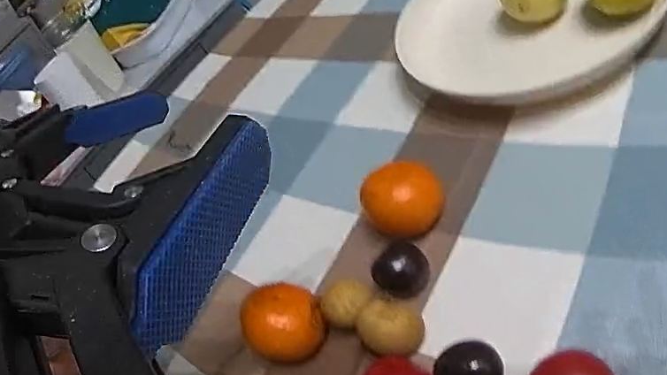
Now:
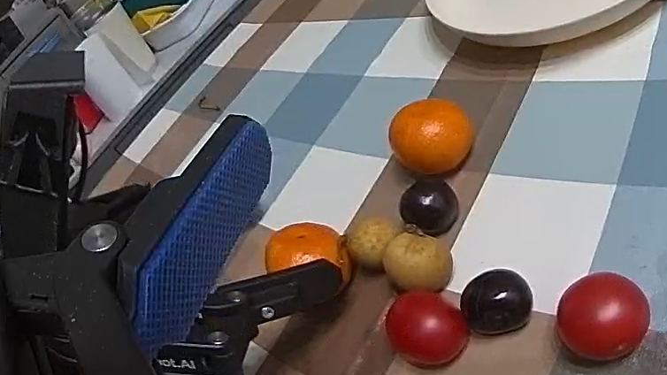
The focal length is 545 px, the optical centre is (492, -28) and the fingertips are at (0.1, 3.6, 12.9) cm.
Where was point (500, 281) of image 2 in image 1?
[472, 352]
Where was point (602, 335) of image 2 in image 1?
out of view
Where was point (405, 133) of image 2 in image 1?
[376, 195]
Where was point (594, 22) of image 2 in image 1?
[566, 85]
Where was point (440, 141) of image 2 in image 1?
[411, 204]
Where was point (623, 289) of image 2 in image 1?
[590, 365]
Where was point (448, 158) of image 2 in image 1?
[418, 221]
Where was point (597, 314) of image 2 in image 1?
out of view
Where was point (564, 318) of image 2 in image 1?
out of view
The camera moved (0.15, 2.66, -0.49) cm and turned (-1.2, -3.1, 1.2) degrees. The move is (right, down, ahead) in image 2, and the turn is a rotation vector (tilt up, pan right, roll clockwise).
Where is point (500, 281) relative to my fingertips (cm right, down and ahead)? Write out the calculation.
Same point in image 1: (472, 352)
Lens distortion: too large to triangulate
Depth by eye: about 17.8 cm
Right of the camera: about 0.3 cm
Down from the camera: about 11.4 cm
Offset = (right, down, depth) - fingertips = (0.3, 11.4, 17.8) - (0.1, 3.6, 12.9) = (0.2, 7.8, 4.9) cm
If I closed now, would that point be between the fingertips? no
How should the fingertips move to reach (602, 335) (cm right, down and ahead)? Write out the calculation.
Same point in image 1: out of view, so can't triangulate
Depth by eye: about 14.4 cm
Right of the camera: about 3.5 cm
Down from the camera: about 11.7 cm
Offset = (right, down, depth) - fingertips = (3.5, 11.7, 14.4) - (0.1, 3.6, 12.9) = (3.4, 8.1, 1.5) cm
If I closed now, would that point be between the fingertips? no
